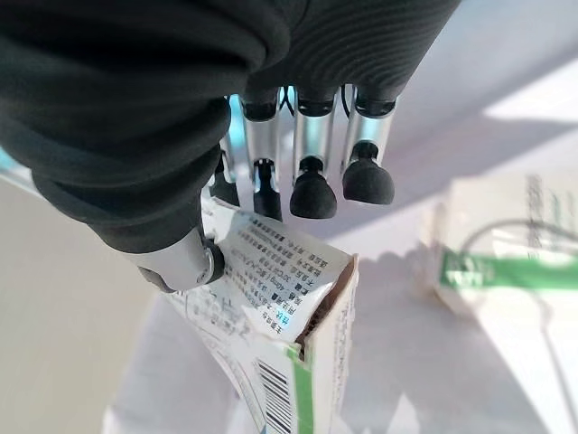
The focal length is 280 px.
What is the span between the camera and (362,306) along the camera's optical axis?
212mm

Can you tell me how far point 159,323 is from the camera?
0.270 meters

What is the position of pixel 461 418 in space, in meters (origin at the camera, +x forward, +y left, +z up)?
(0.146, -0.092, -0.104)

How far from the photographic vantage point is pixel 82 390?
16.60 inches

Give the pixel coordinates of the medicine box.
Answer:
(270, 307)

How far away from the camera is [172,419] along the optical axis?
0.245 m

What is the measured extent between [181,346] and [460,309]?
9.51 inches

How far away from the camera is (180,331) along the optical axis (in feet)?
0.907

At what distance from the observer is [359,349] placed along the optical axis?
199 millimetres

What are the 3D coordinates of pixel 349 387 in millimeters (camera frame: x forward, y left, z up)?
(191, -44, -115)

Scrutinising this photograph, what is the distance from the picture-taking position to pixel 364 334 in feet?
0.660

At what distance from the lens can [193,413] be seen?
0.833 feet
